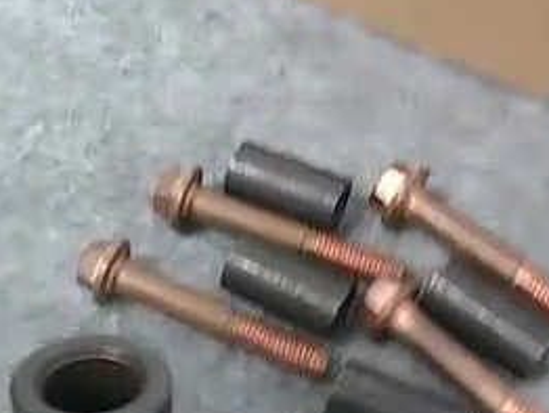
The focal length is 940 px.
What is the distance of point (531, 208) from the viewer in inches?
11.51

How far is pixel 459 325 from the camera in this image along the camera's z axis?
255mm

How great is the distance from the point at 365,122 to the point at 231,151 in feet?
0.143

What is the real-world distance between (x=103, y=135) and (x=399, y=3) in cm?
10.3

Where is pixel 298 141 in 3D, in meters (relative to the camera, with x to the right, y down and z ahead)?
(0.007, -0.020, 0.305)

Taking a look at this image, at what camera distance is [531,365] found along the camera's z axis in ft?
0.815

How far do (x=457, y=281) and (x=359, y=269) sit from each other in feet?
0.091

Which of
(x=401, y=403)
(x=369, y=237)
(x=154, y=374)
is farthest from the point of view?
(x=369, y=237)

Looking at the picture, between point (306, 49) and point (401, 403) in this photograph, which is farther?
point (306, 49)

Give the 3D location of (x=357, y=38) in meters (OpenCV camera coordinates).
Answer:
(0.027, -0.055, 0.331)

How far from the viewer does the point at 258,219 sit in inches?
10.84

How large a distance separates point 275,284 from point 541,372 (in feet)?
0.242

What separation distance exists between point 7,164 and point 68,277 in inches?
1.90

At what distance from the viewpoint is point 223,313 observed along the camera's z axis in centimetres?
25.8

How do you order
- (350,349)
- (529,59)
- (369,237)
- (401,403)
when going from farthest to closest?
(529,59)
(369,237)
(350,349)
(401,403)

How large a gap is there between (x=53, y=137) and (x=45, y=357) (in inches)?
7.51

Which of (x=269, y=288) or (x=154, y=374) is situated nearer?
(x=154, y=374)

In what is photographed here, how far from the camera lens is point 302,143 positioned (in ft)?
1.000

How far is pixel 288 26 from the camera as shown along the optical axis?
334 mm

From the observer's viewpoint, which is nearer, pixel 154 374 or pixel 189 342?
pixel 154 374

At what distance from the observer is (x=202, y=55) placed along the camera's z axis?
32.6 centimetres

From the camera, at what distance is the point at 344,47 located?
32.8cm

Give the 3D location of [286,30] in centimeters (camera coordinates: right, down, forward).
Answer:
(0.3, -5.9, 33.3)
